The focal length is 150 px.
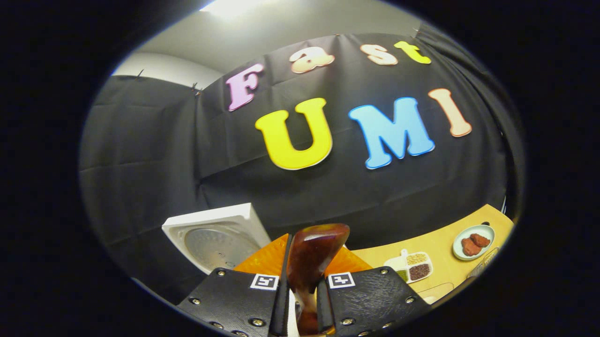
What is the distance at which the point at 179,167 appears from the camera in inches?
30.06

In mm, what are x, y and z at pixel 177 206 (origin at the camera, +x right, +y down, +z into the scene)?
(-754, 242, 669)

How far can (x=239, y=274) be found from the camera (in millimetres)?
63

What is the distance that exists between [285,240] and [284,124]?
0.591m

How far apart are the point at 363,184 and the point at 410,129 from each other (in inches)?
13.68

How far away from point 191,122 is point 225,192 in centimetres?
66.2

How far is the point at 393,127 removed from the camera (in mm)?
517

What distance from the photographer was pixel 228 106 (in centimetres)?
73.4

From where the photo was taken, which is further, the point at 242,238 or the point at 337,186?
the point at 337,186

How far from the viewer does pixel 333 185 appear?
0.593 metres

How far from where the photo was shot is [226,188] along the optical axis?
729mm

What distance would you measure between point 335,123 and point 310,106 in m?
0.141

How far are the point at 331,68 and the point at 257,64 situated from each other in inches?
18.17

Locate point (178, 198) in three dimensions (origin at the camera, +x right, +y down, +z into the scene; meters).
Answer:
(-0.756, 0.190, 0.695)

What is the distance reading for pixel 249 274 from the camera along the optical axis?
65 millimetres

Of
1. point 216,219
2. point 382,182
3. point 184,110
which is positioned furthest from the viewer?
point 184,110

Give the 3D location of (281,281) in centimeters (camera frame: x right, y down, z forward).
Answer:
(-1.1, 7.4, 6.7)

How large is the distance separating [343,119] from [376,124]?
0.142 meters

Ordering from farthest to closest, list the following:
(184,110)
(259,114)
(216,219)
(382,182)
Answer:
(184,110)
(259,114)
(382,182)
(216,219)

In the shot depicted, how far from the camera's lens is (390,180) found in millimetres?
533

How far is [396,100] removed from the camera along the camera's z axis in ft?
1.640

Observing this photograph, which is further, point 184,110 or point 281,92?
point 184,110
